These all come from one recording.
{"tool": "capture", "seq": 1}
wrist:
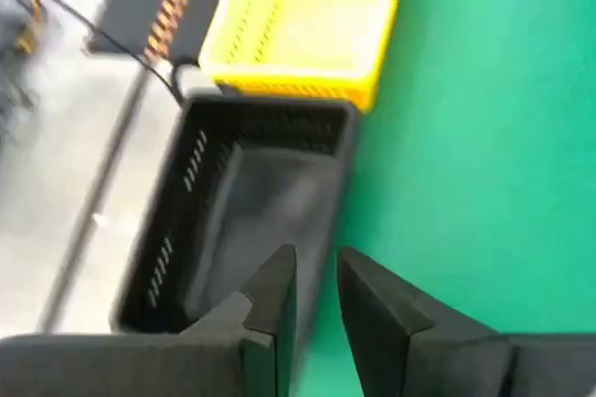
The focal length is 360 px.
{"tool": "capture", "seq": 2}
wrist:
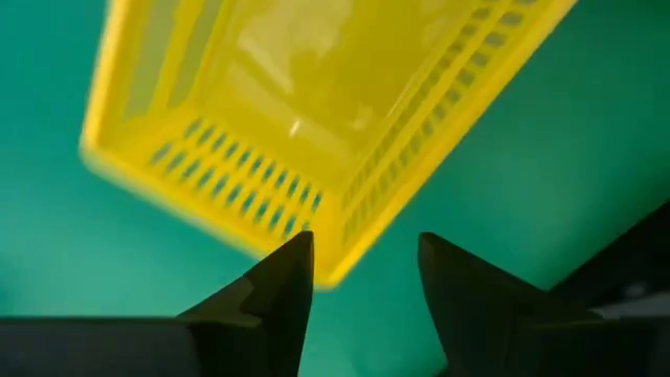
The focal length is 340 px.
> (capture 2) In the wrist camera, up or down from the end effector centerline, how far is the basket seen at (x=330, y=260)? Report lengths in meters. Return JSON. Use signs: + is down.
{"down_m": 0.030}
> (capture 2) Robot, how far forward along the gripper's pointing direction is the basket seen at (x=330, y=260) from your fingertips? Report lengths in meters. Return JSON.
{"result_m": 0.043}
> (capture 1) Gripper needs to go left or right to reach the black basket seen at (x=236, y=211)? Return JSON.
{"result": "left"}
